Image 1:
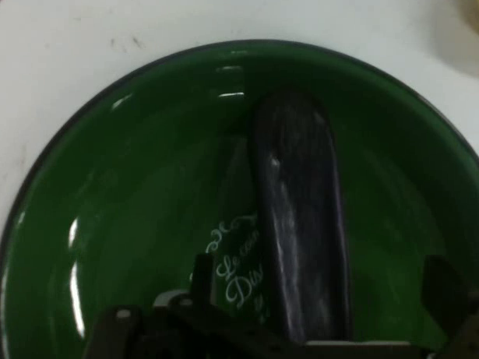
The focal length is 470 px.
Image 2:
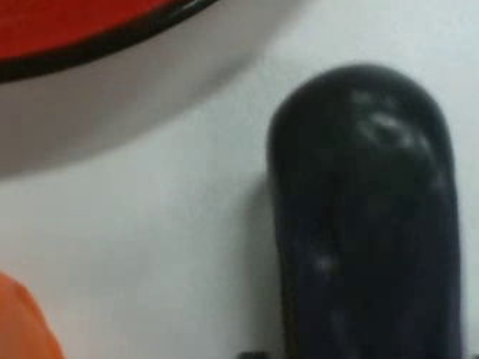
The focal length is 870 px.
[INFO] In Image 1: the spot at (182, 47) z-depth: 257 mm
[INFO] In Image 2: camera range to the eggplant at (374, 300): 173 mm
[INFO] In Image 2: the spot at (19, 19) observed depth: 224 mm
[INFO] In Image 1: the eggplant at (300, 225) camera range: 199 mm
